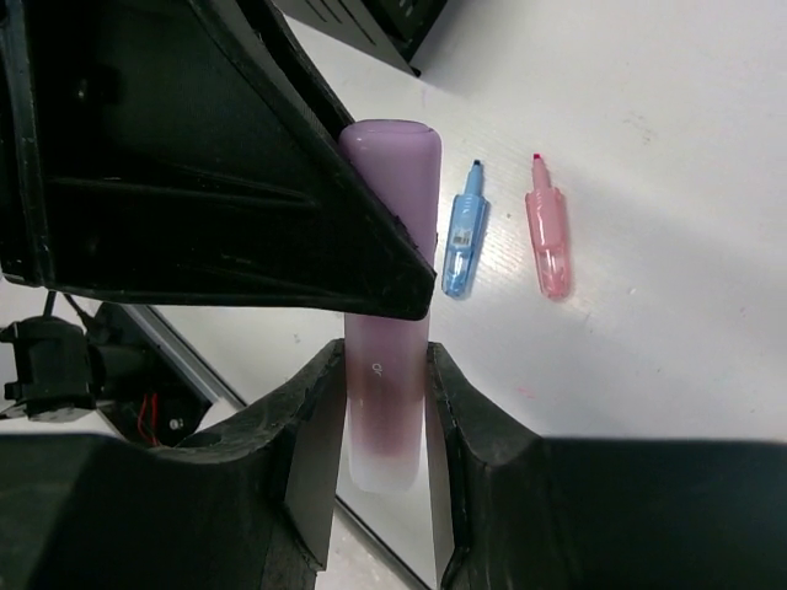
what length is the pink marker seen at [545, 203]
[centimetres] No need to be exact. Around 12 centimetres, longest side.
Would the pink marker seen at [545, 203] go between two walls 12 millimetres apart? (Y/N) N
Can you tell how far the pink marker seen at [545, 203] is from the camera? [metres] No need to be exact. The pink marker seen at [545, 203] sits about 0.37 metres away.
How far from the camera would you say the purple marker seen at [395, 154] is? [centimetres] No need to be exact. Depth: 11 centimetres.
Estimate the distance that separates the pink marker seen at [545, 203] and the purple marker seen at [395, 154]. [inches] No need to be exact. I get 11 inches.
